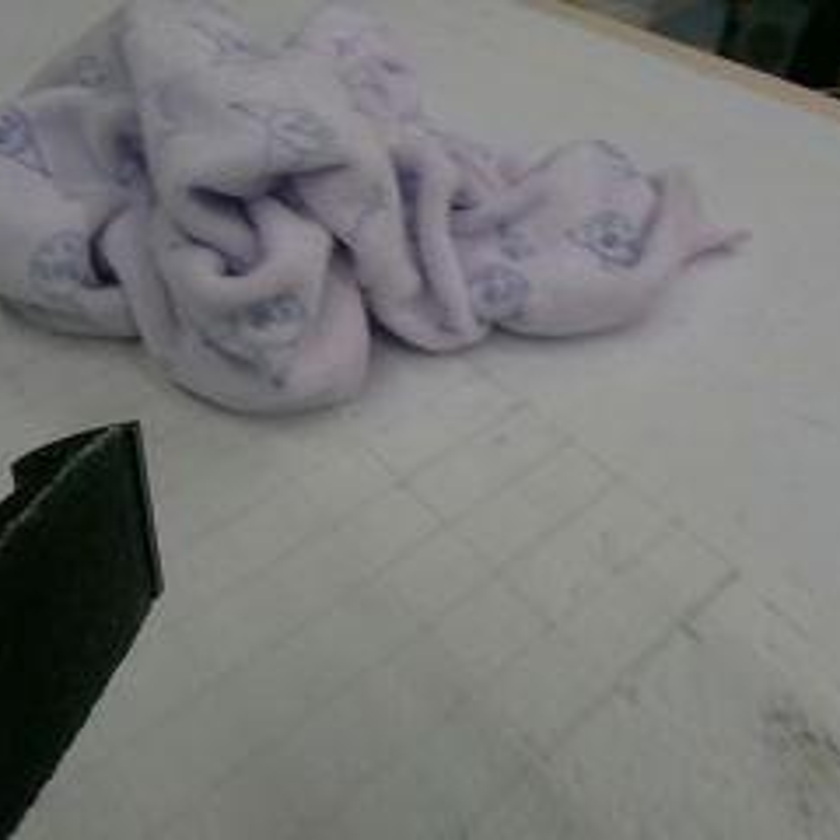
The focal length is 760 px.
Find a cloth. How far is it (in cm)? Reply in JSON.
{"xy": [222, 201], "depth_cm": 21.3}
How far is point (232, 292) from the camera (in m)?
0.202
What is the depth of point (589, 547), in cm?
20.0
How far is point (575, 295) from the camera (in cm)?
25.1
